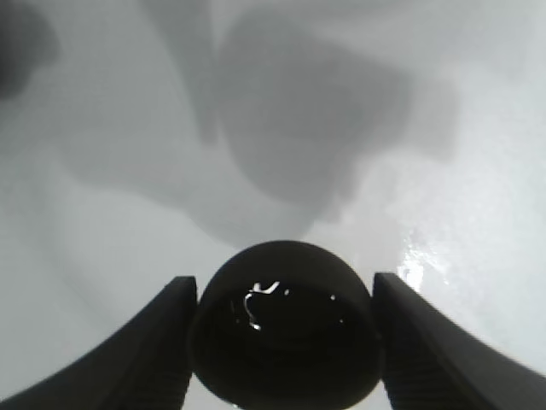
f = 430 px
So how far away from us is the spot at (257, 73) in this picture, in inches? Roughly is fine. 6 inches
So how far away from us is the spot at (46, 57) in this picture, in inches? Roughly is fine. 7 inches
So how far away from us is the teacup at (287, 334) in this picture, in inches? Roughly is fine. 6 inches
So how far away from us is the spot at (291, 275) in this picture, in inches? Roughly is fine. 5 inches
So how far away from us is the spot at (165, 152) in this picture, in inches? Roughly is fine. 7 inches
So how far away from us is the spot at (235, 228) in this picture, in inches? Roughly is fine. 7 inches
